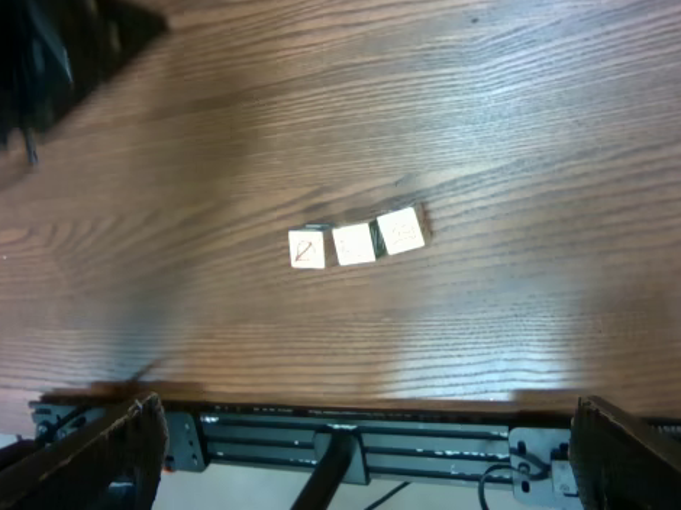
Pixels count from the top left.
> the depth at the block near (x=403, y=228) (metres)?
It's about 0.352m away.
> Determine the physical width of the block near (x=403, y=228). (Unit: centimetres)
Just about 3.3cm.
